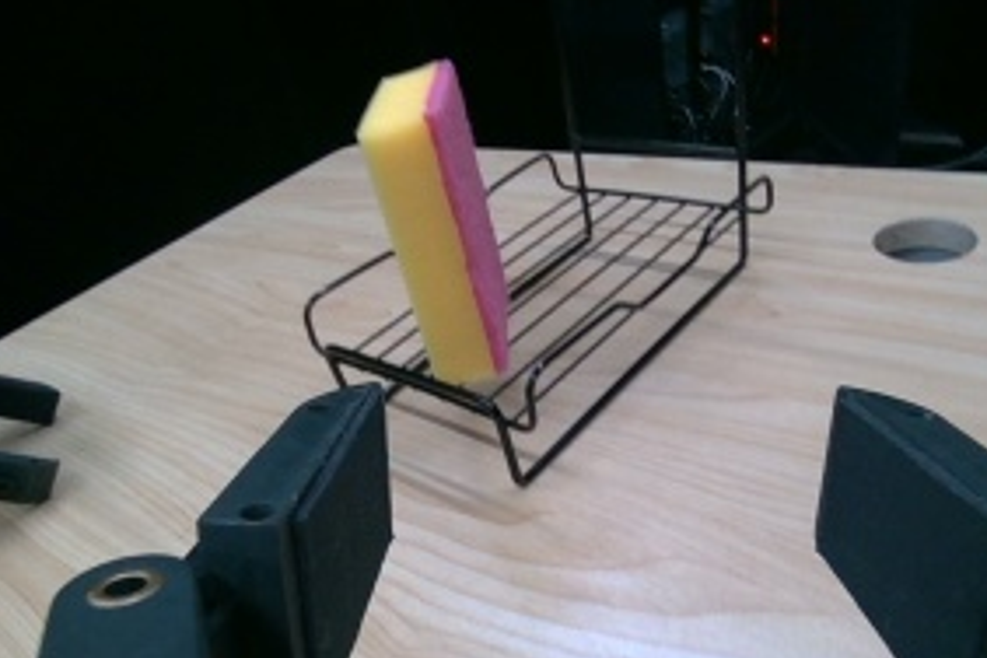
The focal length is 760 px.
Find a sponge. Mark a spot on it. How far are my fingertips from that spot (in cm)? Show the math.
Where the fingertips would meet: pixel (604, 471), depth ≈ 11.2 cm
Sponge: pixel (414, 134), depth ≈ 25.0 cm
Forward = object depth - fingertip depth = 25.0 - 11.2 = 13.8 cm
Right of the fingertips ≈ -5.1 cm
Down from the fingertips ≈ -10.1 cm
Straight-line distance = √(forward² + right² + down²) = √(13.8² + (-5.1)² + (-10.1)²) = 17.8 cm
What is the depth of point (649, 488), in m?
0.296
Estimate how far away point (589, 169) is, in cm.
56.4
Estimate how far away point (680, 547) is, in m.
0.271
